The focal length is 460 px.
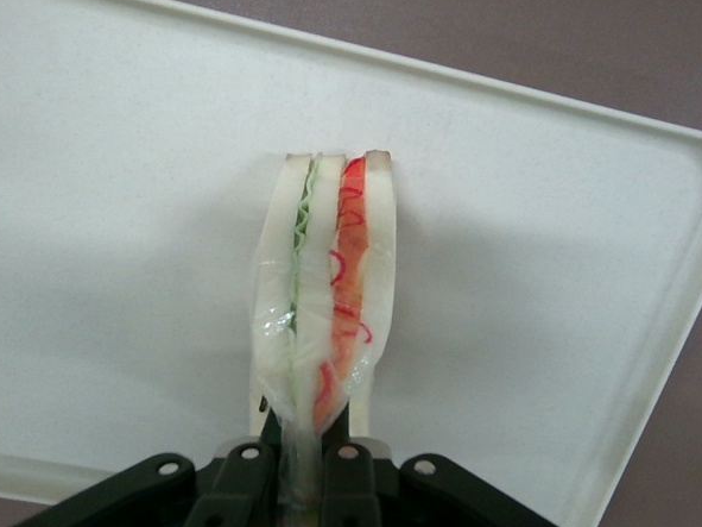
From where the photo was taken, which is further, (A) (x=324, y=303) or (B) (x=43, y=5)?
(B) (x=43, y=5)

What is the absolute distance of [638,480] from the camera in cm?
27.3

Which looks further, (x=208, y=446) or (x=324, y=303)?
(x=208, y=446)

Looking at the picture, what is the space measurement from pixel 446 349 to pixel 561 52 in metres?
0.15

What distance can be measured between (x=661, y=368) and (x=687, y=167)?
0.11m

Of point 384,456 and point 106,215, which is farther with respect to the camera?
point 106,215

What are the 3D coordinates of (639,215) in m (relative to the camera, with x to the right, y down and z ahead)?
(0.143, -0.023, 0.228)

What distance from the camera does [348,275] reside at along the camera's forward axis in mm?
160

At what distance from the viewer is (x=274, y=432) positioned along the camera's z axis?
13.0cm

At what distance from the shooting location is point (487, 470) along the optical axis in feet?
0.88

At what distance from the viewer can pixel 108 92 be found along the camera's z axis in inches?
8.11

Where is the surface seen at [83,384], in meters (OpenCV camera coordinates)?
(-0.145, 0.066, 0.246)

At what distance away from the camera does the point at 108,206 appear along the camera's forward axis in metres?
0.22

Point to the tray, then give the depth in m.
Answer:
(107, 215), 0.222 m

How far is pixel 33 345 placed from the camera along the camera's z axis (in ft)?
0.79

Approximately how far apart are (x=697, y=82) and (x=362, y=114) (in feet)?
0.51

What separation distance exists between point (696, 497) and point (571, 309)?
15.4 cm

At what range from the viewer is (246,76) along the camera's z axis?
0.676 feet

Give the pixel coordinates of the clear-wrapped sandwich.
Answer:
[322,324]
